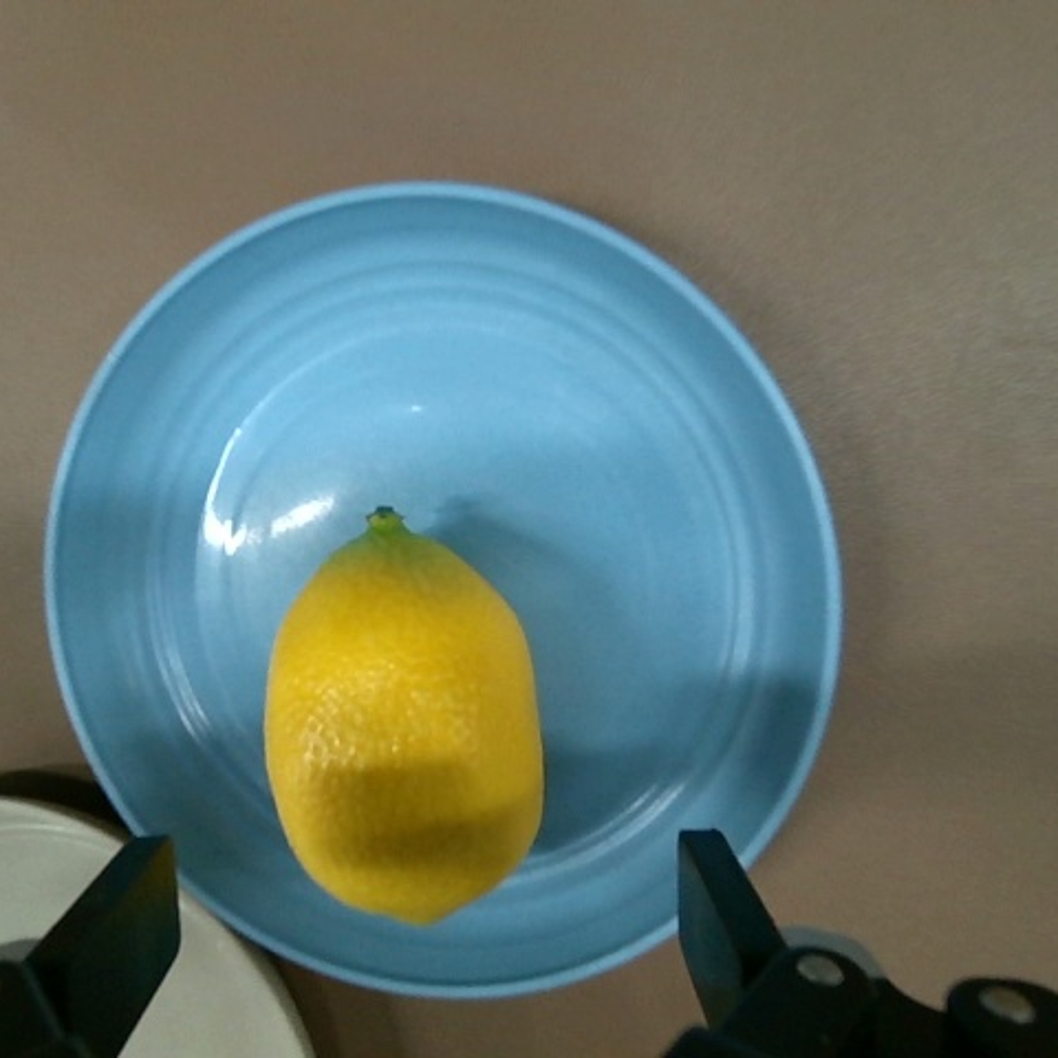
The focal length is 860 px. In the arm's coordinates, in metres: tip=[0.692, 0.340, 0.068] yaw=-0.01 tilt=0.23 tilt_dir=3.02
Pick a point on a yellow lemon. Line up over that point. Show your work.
Yellow lemon: pixel (404, 717)
Spot straight below the gripper: (432, 838)
Error right in the image ≈ -0.006 m
Error up in the image ≈ 0.023 m
Image right, in the arm's axes = (cos(yaw), sin(yaw)) = (cos(-0.01), sin(-0.01)) = (1.000, -0.010)
Image up, in the arm's axes = (-sin(yaw), cos(yaw)) = (0.010, 1.000)
Move = error right · image right + error up · image up = -0.006 · (1.000, -0.010) + 0.023 · (0.010, 1.000) = (-0.006, 0.023) m
Target = tip + move = (0.692, 0.340) + (-0.006, 0.023) = (0.686, 0.363) m
Distance to move = √((-0.006)² + 0.023²) = 0.024 m
Lined up already (within 0.02 m)? 0.024 ≥ 0.02, so no
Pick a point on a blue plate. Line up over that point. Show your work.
Blue plate: pixel (657, 441)
Spot straight below the gripper: (432, 838)
Error right in the image ≈ 0.041 m
Error up in the image ≈ 0.076 m
Image right, in the arm's axes = (cos(yaw), sin(yaw)) = (cos(-0.01), sin(-0.01)) = (1.000, -0.010)
Image up, in the arm's axes = (-sin(yaw), cos(yaw)) = (0.010, 1.000)
Move = error right · image right + error up · image up = 0.041 · (1.000, -0.010) + 0.076 · (0.010, 1.000) = (0.042, 0.076) m
Target = tip + move = (0.692, 0.340) + (0.042, 0.076) = (0.734, 0.416) m
Distance to move = √(0.042² + 0.076²) = 0.087 m
Lined up already (within 0.02 m)? 0.087 ≥ 0.02, so no
